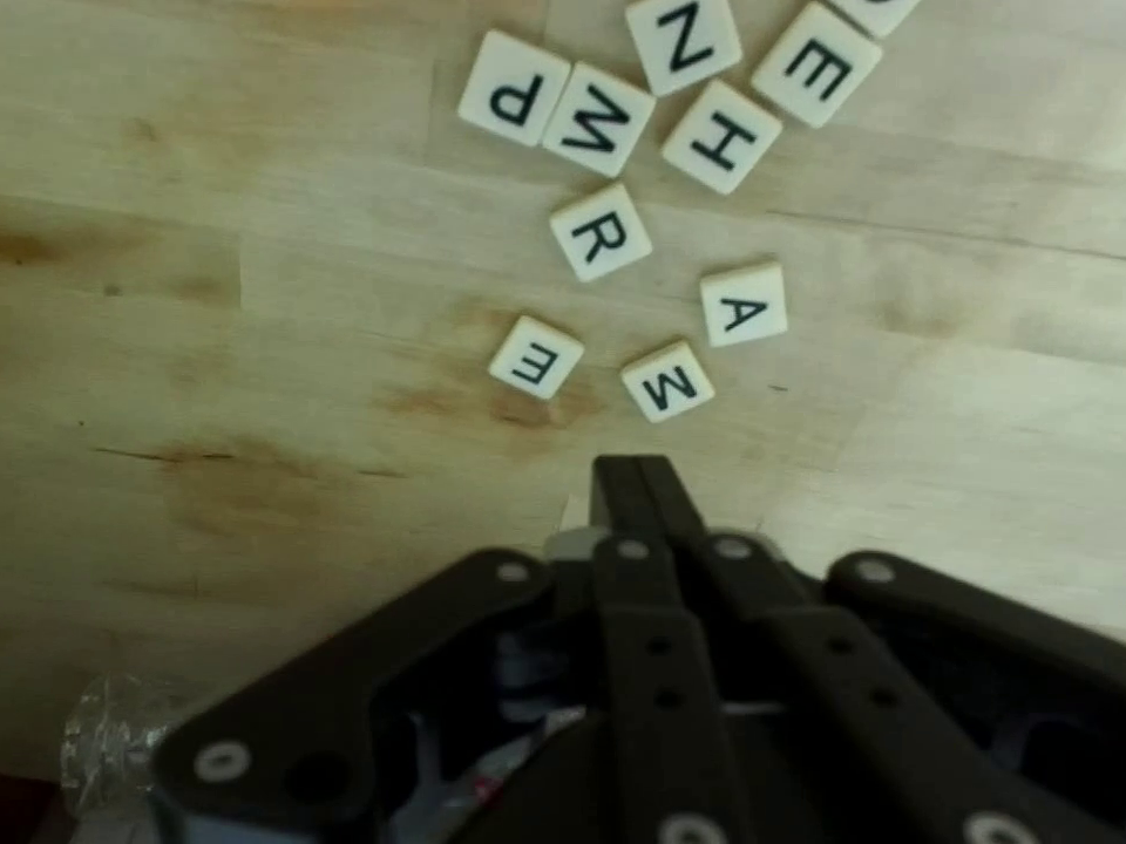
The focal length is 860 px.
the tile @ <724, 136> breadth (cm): 1.9
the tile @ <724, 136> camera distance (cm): 18.2
